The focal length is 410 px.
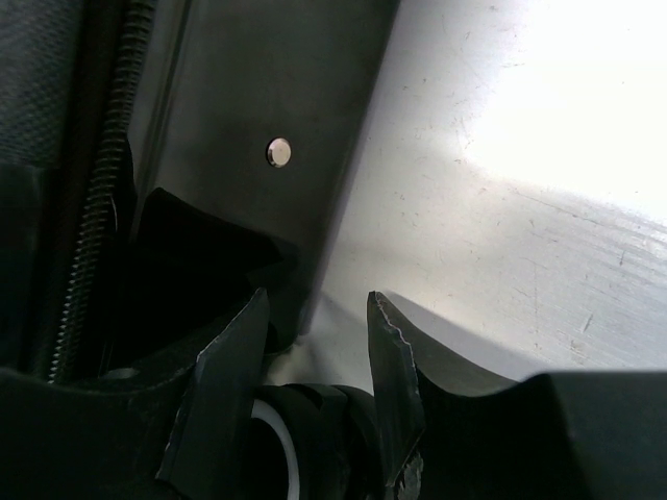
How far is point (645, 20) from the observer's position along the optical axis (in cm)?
10.5

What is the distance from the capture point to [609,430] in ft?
0.101

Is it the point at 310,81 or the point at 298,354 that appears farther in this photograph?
the point at 298,354

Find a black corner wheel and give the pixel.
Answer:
(313, 438)

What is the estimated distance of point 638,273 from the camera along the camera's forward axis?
0.332 ft

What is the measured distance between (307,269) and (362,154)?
0.053 metres

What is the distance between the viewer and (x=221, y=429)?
0.090m

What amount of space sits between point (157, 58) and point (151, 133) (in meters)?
0.020

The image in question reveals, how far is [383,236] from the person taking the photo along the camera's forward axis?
158 millimetres

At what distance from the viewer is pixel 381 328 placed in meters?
0.110

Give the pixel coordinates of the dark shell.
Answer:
(261, 94)

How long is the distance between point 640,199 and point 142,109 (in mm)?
131

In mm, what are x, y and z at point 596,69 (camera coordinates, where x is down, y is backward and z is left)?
(-52, -112, -73)

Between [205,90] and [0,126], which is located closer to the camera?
[0,126]

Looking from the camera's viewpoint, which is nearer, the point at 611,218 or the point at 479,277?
the point at 611,218

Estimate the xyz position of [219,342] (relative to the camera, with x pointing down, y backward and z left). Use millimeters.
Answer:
(20, -94, 26)

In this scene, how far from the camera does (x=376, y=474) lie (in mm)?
138

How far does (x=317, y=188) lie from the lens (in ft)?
0.542

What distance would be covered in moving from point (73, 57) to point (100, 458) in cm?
8.4
